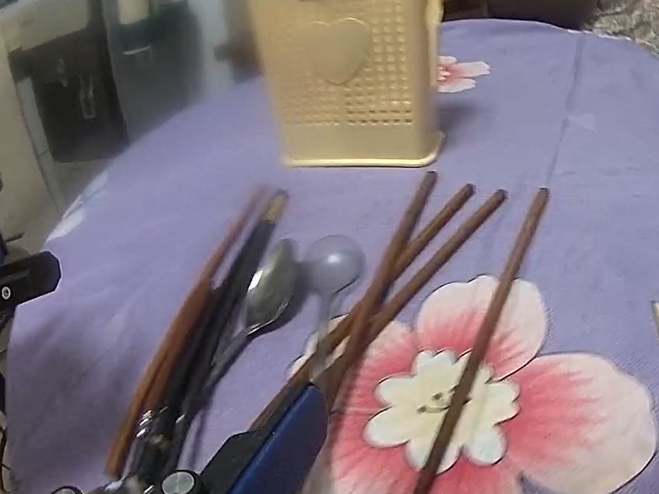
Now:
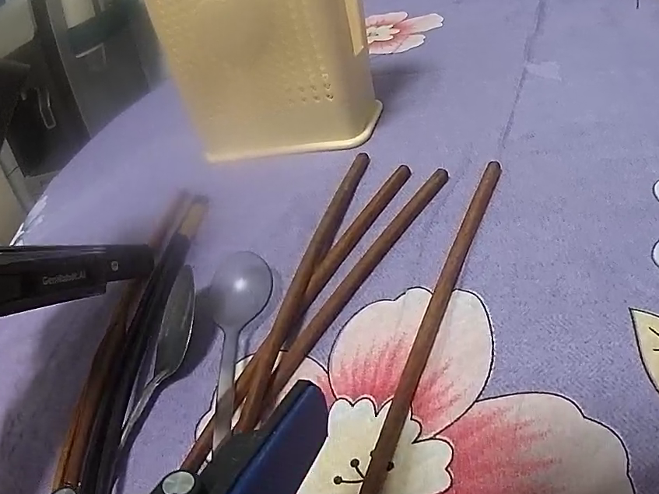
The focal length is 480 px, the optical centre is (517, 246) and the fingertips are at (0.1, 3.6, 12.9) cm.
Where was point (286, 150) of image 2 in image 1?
[361, 162]
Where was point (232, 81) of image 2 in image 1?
[323, 96]
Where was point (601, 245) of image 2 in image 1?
[629, 256]
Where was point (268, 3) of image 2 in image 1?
[368, 34]
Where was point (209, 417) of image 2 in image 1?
[304, 359]
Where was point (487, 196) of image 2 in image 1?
[539, 213]
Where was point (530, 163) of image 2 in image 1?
[573, 193]
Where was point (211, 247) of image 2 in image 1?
[294, 231]
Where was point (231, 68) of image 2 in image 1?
[325, 85]
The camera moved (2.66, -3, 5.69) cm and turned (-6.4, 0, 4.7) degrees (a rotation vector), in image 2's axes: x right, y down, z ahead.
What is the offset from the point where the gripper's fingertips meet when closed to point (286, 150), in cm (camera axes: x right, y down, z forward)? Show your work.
In image 1: (361, 162)
Lens distortion: too large to triangulate
Estimated depth: about 29.0 cm
Right of the camera: about -15.4 cm
Down from the camera: about -6.4 cm
From the fingertips = (right, down, depth) - fingertips = (-15.4, -6.4, 29.0) - (0.1, 3.6, 12.9) = (-15.5, -10.0, 16.1) cm
Would closing now pinch that exact spot? no
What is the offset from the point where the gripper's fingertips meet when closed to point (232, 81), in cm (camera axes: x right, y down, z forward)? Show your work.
In image 1: (323, 96)
Lens distortion: too large to triangulate
Estimated depth: about 25.2 cm
Right of the camera: about -18.1 cm
Down from the camera: about -10.5 cm
From the fingertips = (right, down, depth) - fingertips = (-18.1, -10.5, 25.2) - (0.1, 3.6, 12.9) = (-18.2, -14.1, 12.3) cm
Would closing now pinch that exact spot? no
